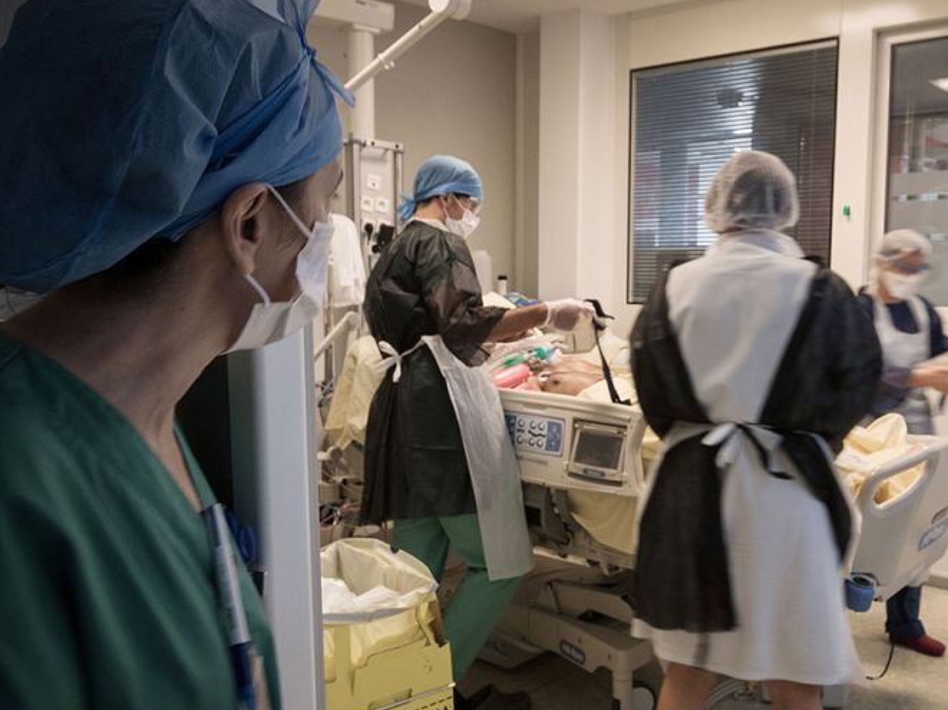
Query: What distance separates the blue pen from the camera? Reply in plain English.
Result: I'd say 32.5 inches.
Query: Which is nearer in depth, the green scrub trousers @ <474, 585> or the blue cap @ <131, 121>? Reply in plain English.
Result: The blue cap is nearer.
